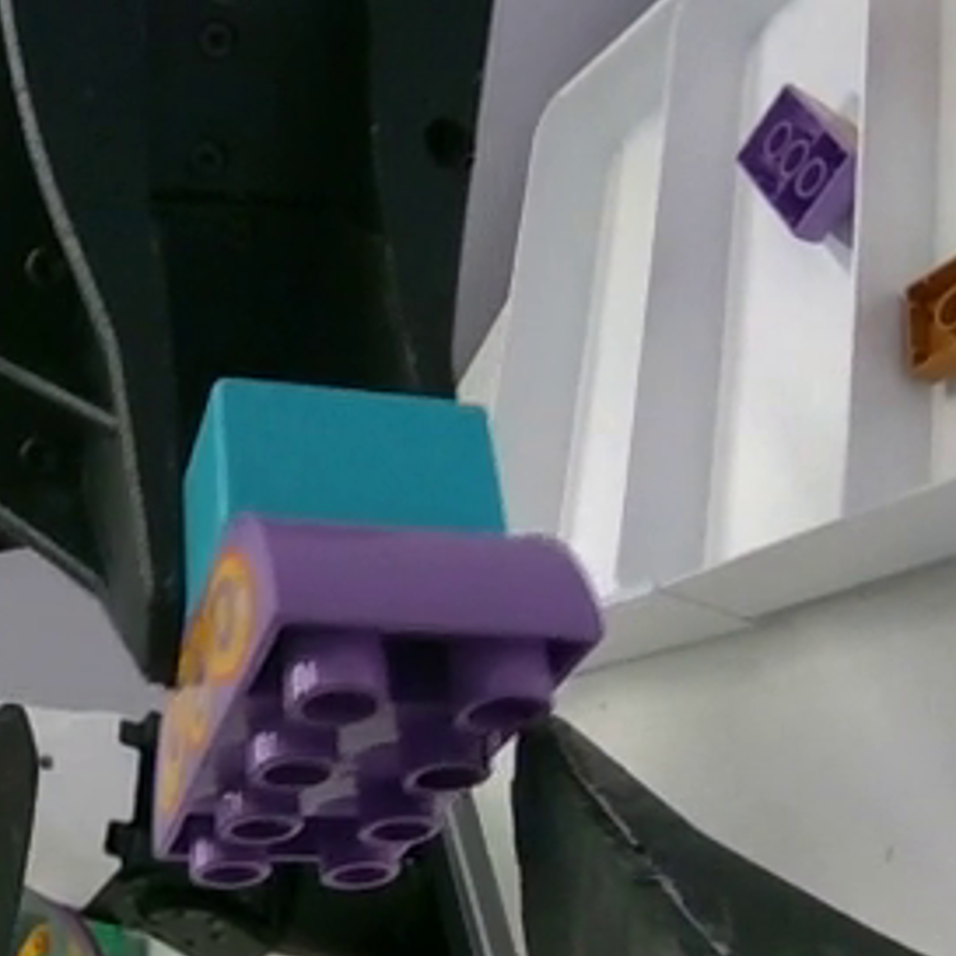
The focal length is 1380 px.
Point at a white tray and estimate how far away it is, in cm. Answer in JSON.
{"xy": [716, 418], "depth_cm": 49.9}
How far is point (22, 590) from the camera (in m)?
0.849
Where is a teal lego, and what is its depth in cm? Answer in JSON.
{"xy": [295, 453], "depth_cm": 14.6}
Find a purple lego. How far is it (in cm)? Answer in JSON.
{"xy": [800, 155], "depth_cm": 46.7}
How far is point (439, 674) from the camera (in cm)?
12.9
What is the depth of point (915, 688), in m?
0.381
